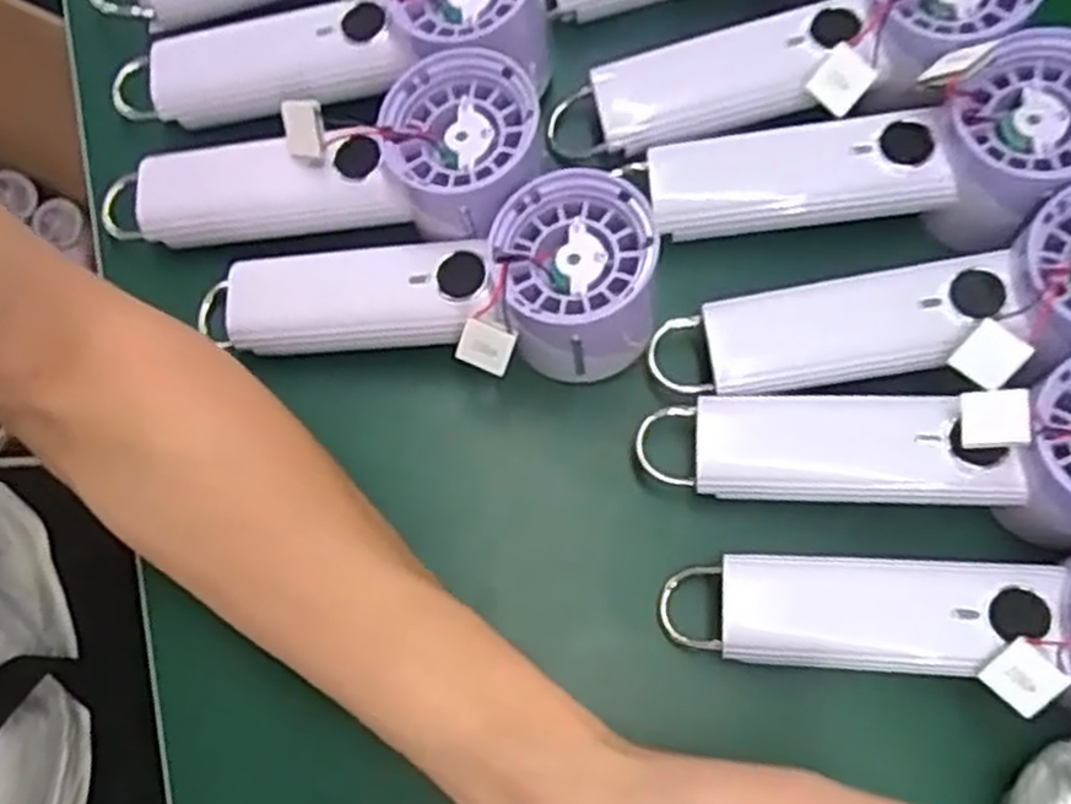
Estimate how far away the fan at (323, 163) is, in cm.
36.7
